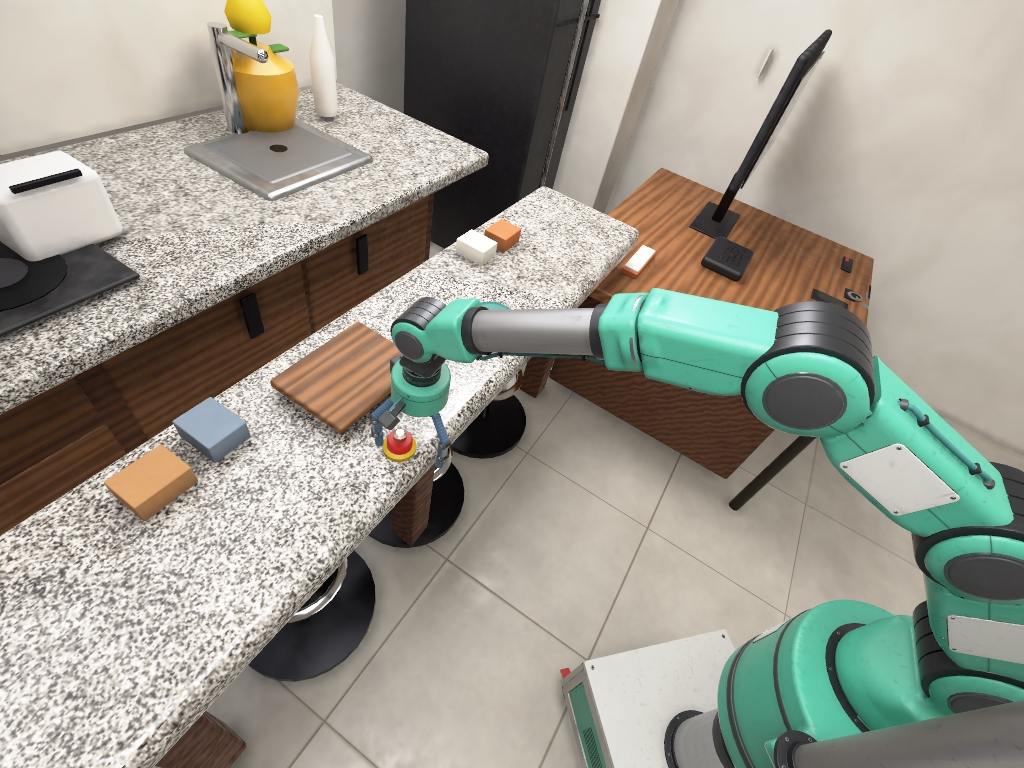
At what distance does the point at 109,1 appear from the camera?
4.853 ft

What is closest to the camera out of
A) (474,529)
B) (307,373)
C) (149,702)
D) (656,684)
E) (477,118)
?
(149,702)

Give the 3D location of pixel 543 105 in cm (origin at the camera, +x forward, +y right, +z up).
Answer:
(235.7, 15.1, 133.5)

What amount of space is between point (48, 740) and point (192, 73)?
201.8 cm

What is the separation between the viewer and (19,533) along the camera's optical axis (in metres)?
0.788

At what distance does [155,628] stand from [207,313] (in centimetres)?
112.5

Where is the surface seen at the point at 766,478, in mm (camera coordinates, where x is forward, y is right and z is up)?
(2020, 1045, -388)

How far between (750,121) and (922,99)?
0.716m

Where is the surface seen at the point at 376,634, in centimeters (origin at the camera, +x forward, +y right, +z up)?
(162.0, -44.6, -82.5)

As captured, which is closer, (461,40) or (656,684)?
(656,684)

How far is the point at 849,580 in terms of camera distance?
208.6 cm

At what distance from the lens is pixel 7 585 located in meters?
0.739

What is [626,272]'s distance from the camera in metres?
1.960

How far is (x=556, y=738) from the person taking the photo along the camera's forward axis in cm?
152.2

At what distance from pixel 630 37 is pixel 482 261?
1669 mm

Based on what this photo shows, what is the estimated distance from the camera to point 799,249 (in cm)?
241.7

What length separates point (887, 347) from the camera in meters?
2.903

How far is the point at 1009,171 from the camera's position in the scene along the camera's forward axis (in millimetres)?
2221

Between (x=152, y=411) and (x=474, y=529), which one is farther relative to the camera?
(x=474, y=529)

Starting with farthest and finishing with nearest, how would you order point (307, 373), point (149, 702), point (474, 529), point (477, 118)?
point (477, 118) → point (474, 529) → point (307, 373) → point (149, 702)

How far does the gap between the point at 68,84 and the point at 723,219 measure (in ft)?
8.499

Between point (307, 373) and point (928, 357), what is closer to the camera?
point (307, 373)

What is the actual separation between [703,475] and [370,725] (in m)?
1.679
